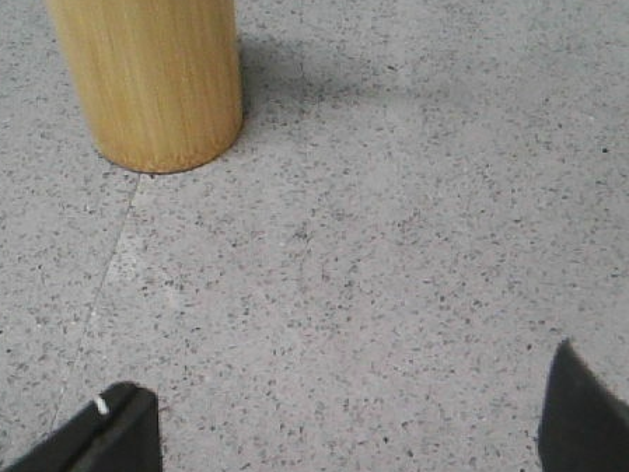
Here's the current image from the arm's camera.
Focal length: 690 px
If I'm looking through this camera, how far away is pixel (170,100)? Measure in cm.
Pixel (170,100) sits about 31.4 cm away.
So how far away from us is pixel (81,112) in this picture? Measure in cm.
Approximately 37.6 cm.
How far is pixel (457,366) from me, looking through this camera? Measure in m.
Close to 0.282 m.
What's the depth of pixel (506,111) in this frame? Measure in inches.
I'd say 14.9 in.
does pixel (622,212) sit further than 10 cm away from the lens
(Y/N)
Y.
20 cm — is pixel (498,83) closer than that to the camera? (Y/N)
N.
